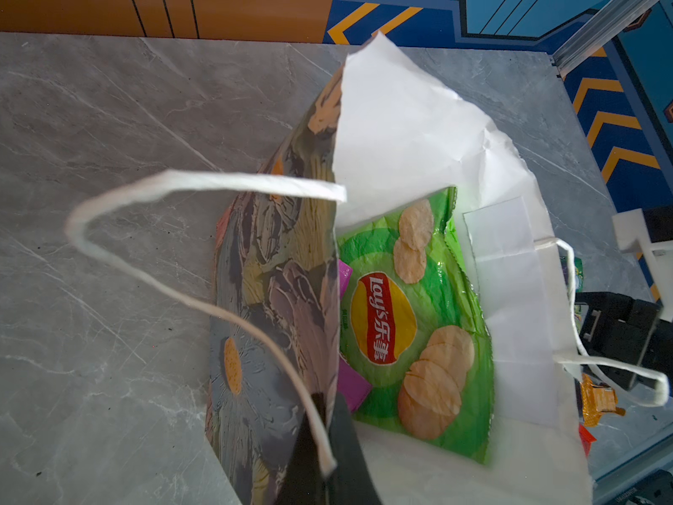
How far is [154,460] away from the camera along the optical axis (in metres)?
0.290

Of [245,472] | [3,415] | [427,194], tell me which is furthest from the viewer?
[3,415]

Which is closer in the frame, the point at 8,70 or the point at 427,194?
the point at 427,194

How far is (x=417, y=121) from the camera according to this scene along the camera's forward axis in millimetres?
157

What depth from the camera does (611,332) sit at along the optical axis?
247 mm

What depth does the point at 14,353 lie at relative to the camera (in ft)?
0.905

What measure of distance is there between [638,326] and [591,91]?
0.666 meters

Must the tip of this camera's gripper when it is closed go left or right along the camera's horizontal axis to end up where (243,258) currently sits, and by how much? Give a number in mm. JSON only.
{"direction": "left", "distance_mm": 54}

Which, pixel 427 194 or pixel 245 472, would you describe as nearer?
pixel 245 472

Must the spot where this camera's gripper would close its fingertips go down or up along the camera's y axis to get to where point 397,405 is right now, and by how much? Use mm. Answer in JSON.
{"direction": "down", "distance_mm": 65}

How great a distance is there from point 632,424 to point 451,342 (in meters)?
0.503

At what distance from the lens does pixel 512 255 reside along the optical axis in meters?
0.198

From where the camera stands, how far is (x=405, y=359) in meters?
0.236

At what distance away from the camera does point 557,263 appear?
0.624 feet

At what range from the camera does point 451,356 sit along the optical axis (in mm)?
212

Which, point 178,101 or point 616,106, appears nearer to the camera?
point 178,101

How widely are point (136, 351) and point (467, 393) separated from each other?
32.7 cm

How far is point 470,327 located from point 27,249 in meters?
0.447

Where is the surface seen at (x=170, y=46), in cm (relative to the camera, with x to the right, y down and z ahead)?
(-23.9, -27.7, 39.4)

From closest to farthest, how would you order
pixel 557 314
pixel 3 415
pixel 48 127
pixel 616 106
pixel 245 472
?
pixel 245 472 → pixel 557 314 → pixel 3 415 → pixel 48 127 → pixel 616 106

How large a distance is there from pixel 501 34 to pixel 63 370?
86.5 centimetres

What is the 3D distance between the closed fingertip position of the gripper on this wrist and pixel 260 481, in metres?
0.072

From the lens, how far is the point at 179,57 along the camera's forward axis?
0.394 m

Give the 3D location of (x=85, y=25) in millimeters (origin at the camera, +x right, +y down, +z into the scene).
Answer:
(-344, -291, 371)

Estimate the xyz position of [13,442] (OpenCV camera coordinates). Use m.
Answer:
(-0.308, 0.170, 0.262)

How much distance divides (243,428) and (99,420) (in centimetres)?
23.5

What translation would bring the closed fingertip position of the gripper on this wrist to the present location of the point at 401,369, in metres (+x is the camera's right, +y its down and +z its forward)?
(0.057, 0.041, 0.142)
